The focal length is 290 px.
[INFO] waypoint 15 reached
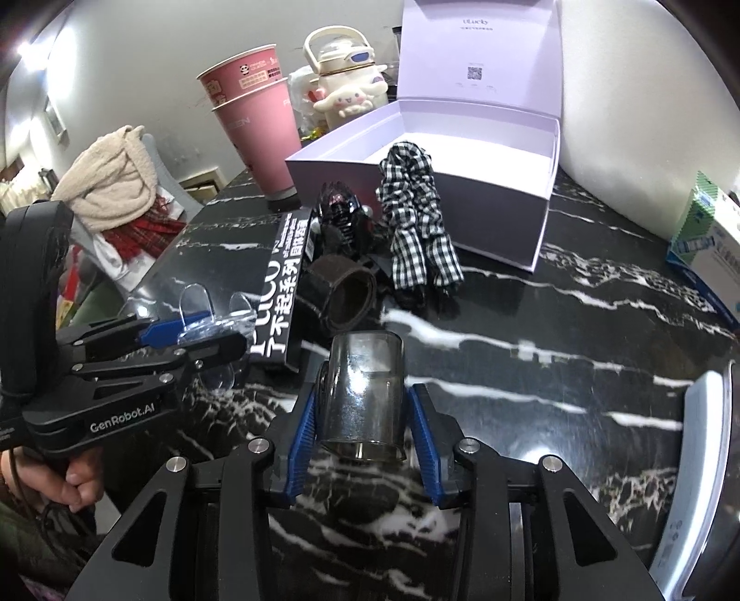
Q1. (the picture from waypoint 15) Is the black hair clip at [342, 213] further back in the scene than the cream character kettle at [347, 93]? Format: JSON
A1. {"value": false}

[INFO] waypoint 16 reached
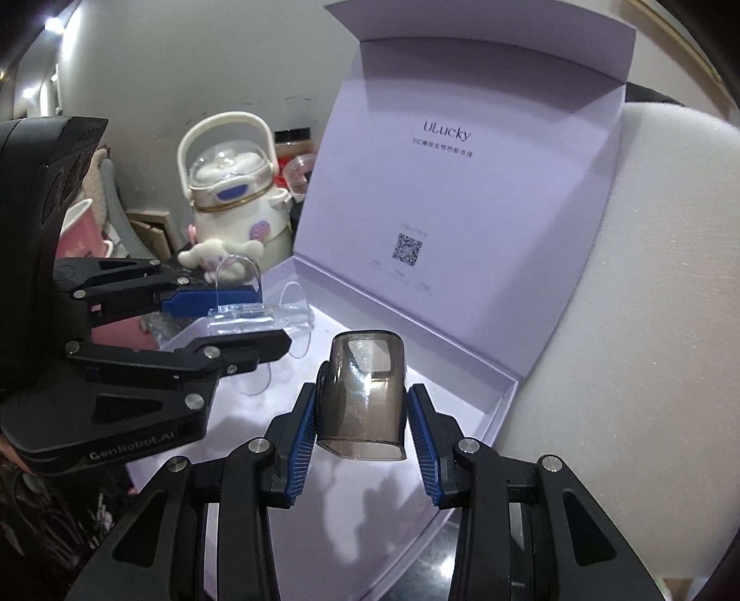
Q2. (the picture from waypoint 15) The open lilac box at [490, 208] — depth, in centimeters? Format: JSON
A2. {"value_cm": 15.6}

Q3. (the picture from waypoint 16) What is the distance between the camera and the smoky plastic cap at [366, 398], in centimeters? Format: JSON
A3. {"value_cm": 9.4}

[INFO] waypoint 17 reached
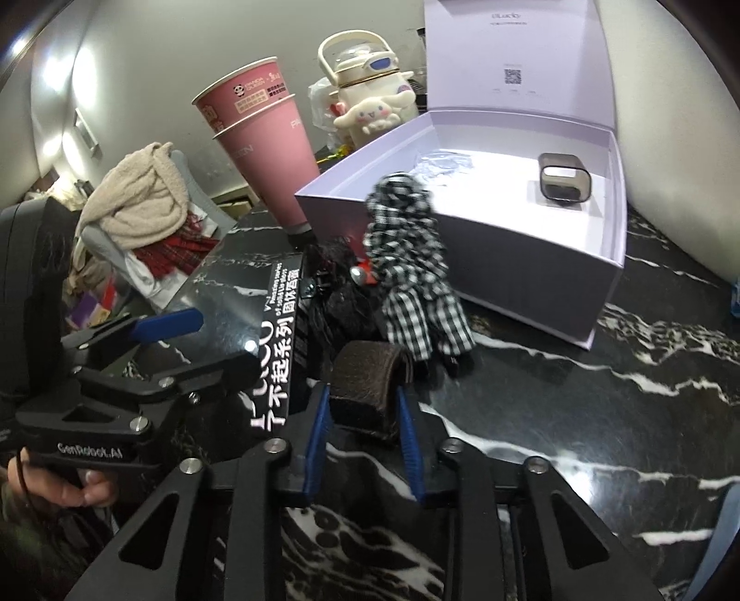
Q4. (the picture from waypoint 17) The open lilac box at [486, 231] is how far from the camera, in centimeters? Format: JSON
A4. {"value_cm": 11.8}

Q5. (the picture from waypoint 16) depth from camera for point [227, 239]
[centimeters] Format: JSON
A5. {"value_cm": 22.0}

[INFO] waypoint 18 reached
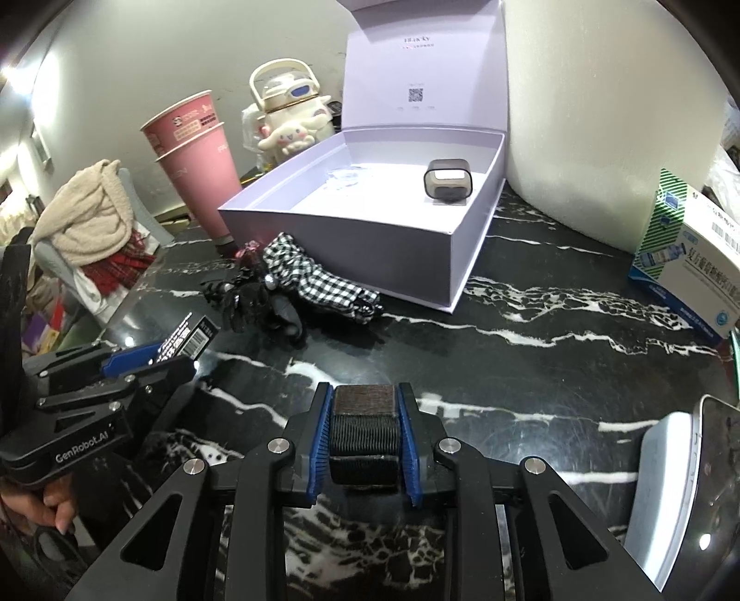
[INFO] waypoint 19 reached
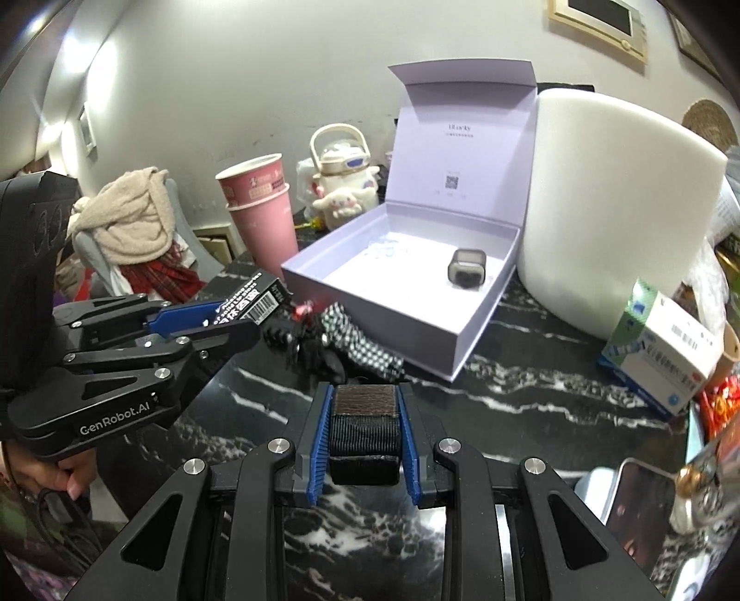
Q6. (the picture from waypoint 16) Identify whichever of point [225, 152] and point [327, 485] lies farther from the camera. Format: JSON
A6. {"value": "point [225, 152]"}

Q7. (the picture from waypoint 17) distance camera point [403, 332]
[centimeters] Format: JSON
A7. {"value_cm": 13.1}

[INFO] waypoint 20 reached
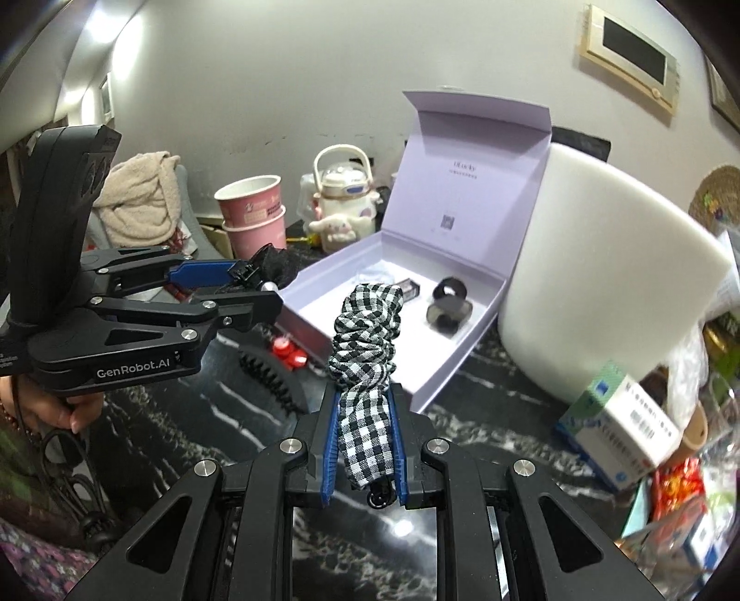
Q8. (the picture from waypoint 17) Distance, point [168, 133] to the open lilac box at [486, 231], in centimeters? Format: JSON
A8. {"value_cm": 126.4}

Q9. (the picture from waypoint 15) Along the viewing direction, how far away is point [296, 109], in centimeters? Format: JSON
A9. {"value_cm": 36.1}

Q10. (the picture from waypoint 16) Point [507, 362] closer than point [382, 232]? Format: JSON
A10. {"value": true}

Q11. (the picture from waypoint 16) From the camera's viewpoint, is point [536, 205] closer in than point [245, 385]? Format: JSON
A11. {"value": true}

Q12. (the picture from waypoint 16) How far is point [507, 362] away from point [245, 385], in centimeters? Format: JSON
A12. {"value_cm": 20.7}

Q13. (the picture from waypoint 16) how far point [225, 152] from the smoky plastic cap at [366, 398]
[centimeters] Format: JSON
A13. {"value_cm": 24.3}

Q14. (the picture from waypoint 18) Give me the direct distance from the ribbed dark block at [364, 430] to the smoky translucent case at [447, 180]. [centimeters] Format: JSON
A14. {"value_cm": 23.1}

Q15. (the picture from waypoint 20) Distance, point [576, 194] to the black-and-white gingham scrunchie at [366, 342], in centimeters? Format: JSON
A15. {"value_cm": 23.5}

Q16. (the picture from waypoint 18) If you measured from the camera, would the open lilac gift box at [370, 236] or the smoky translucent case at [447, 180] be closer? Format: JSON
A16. {"value": "open lilac gift box"}

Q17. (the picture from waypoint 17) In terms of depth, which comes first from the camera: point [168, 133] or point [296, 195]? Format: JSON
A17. {"value": "point [296, 195]"}

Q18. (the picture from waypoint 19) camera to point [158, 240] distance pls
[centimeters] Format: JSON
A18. {"value_cm": 75.4}

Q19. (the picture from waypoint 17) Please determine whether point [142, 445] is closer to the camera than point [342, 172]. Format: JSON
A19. {"value": true}

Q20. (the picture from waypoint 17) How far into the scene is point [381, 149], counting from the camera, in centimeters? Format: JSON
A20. {"value_cm": 25.3}

